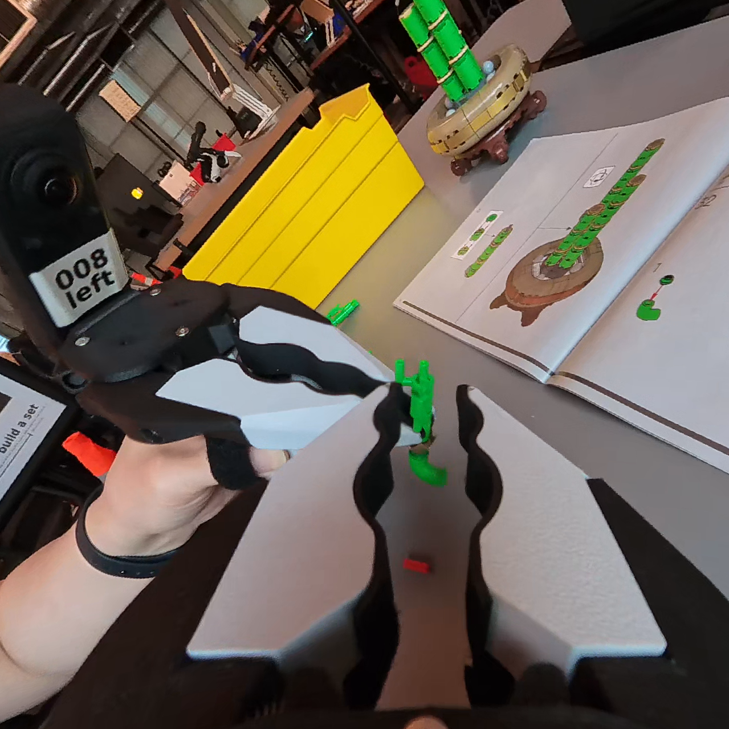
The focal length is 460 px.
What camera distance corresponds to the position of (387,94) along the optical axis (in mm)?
4786

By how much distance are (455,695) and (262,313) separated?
17.6 centimetres

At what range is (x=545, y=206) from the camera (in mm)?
311

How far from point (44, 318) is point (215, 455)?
9.0 centimetres

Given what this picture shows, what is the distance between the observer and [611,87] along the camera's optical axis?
346mm

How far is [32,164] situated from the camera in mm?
183

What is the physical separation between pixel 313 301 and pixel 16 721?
2.594 meters

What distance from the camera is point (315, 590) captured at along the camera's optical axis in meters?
0.069

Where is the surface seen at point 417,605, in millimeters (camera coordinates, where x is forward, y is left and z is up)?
(186, -24, -106)

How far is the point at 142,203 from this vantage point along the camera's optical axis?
214.27 inches

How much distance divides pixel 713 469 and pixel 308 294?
1.414 ft

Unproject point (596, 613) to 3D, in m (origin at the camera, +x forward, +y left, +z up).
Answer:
(0.059, -0.034, -0.037)

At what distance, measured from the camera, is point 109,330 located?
0.223 m

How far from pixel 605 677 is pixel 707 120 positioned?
287 millimetres

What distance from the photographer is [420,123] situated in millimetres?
683

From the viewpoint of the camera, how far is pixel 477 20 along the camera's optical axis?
144.52 inches

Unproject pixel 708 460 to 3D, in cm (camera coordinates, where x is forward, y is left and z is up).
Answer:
(13.5, -11.6, -3.2)
